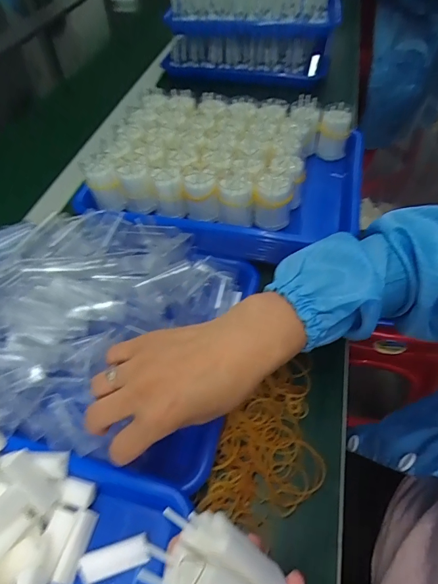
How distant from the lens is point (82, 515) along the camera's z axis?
0.927 ft

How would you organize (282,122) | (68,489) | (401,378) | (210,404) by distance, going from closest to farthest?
(210,404), (68,489), (282,122), (401,378)

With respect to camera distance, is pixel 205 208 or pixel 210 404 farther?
pixel 205 208

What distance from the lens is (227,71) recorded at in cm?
72.4

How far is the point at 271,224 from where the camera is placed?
0.437 meters

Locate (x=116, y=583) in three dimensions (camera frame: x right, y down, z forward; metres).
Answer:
(-0.072, 0.204, 0.266)

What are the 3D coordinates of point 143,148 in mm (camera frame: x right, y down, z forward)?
(-90, -170, 450)

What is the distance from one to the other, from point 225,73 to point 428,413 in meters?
0.677

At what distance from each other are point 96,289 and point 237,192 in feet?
0.573

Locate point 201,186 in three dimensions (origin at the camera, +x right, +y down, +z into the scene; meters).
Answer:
(-0.019, -0.113, 0.409)

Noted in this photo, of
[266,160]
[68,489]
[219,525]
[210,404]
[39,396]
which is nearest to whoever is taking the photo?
[219,525]

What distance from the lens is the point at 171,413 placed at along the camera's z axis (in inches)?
9.83

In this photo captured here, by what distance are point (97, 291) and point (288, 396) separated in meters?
0.198

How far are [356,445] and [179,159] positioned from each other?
0.406 metres

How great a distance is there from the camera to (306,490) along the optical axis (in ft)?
0.990

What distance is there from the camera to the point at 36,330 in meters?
0.339

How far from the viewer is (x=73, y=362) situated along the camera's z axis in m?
0.341

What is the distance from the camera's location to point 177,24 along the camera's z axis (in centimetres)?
72.6

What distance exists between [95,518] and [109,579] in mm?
41

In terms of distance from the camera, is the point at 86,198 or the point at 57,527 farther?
the point at 86,198

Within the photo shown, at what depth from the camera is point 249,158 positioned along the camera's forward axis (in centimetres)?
42.6

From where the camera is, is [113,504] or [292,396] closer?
[113,504]

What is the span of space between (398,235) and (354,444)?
0.296 meters
